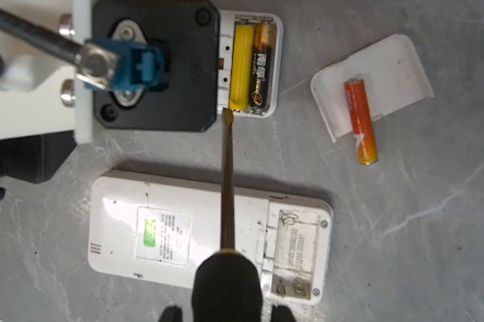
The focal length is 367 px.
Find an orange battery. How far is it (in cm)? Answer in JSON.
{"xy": [359, 115], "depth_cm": 19.4}
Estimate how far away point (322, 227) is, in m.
0.198
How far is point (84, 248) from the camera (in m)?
0.234
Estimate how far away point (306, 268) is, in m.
0.202
